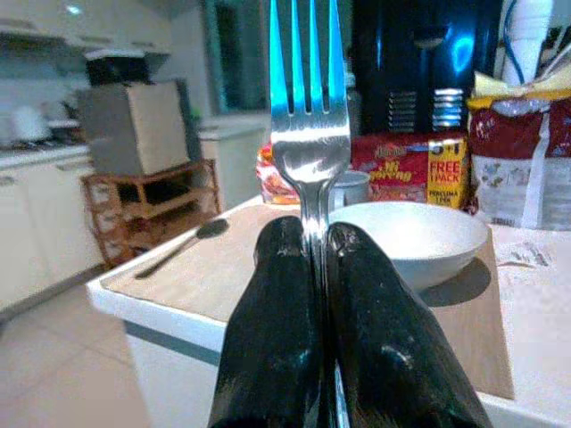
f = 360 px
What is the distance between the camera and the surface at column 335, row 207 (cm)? I'd estimate 47.8 centimetres.
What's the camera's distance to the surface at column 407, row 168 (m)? Estimated at 0.554 metres.
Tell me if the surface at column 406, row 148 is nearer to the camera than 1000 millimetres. Yes
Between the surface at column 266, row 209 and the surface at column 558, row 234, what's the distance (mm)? Around 431 millimetres, point to point.
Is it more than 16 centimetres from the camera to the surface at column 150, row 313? Yes
